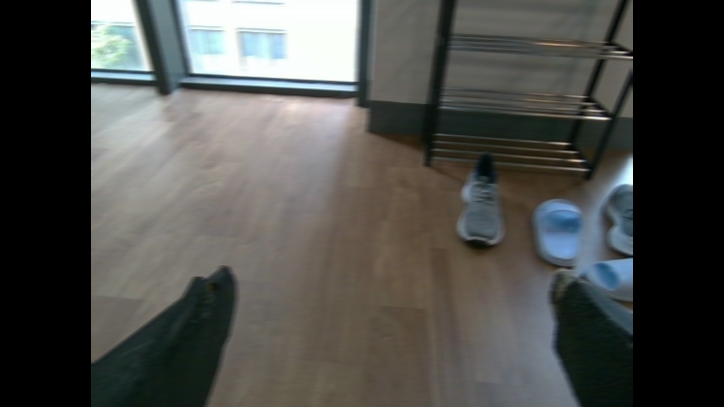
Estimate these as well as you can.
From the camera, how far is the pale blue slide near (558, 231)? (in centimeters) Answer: Roughly 86.9 centimeters from the viewpoint.
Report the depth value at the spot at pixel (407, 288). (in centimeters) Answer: 77.4 centimeters from the camera.
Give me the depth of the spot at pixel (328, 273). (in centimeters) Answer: Depth: 80.0 centimeters.
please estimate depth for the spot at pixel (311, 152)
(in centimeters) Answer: I'd say 123.4 centimeters.
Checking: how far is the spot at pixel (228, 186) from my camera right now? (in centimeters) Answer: The camera is 106.4 centimeters from the spot at pixel (228, 186).
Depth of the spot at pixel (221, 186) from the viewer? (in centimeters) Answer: Close to 106.4 centimeters.
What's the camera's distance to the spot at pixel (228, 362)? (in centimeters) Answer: Maybe 62.5 centimeters.
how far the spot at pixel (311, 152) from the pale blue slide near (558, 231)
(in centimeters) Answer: It's about 73.8 centimeters.
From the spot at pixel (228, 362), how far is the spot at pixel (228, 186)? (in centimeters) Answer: About 55.6 centimeters.
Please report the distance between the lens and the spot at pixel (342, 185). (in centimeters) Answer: Maybe 107.8 centimeters.
